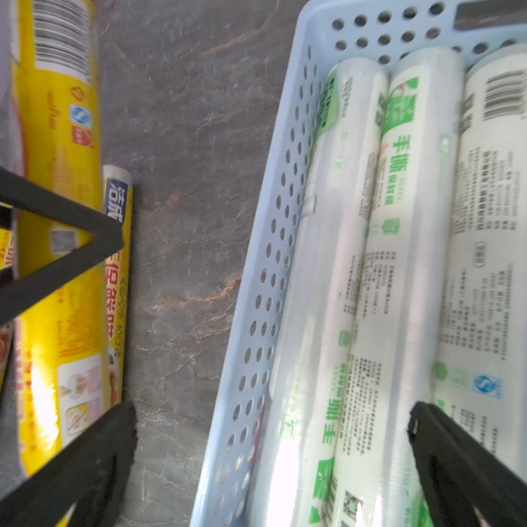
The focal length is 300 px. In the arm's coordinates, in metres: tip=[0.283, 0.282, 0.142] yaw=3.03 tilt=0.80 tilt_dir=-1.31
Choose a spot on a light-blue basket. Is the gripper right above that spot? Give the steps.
Light-blue basket: pixel (257, 274)
Going straight down, the gripper lands at: (323, 390)
Error right in the image ≈ -0.029 m
Error up in the image ≈ 0.060 m
Image right, in the arm's axes = (cos(yaw), sin(yaw)) = (cos(3.03), sin(3.03)) = (-0.994, 0.111)
Image up, in the arm's axes = (-sin(yaw), cos(yaw)) = (-0.111, -0.994)
Move = error right × image right + error up × image up = -0.029 × (-0.994, 0.111) + 0.060 × (-0.111, -0.994) = (0.022, -0.063) m
Goal = tip + move = (0.283, 0.282) + (0.022, -0.063) = (0.305, 0.219) m
Distance to move = √(0.022² + (-0.063)²) = 0.067 m
Lined up (within 0.02 m)? 0.067 ≥ 0.02, so no
